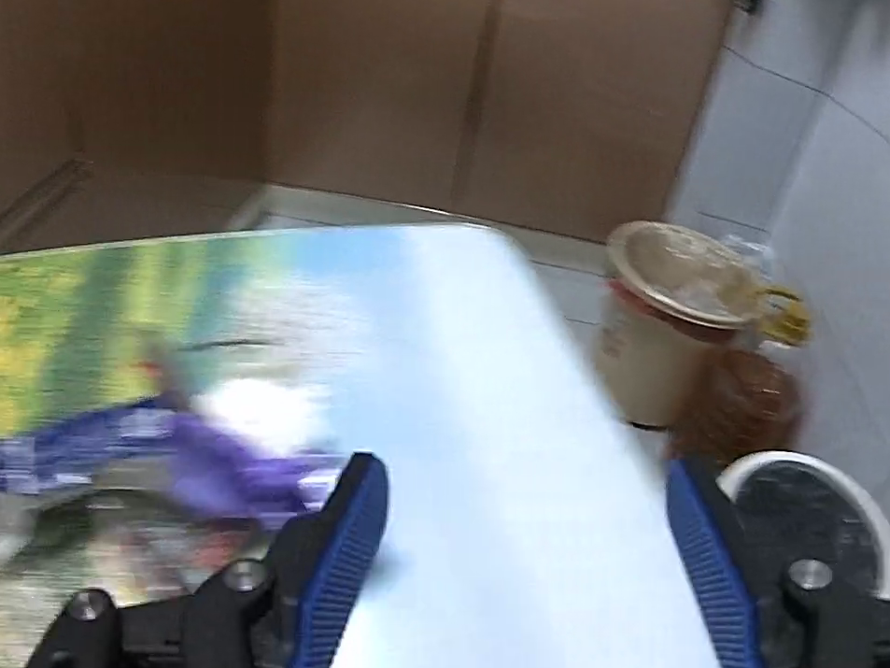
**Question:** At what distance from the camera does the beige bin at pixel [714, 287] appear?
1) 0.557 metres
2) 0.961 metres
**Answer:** 2

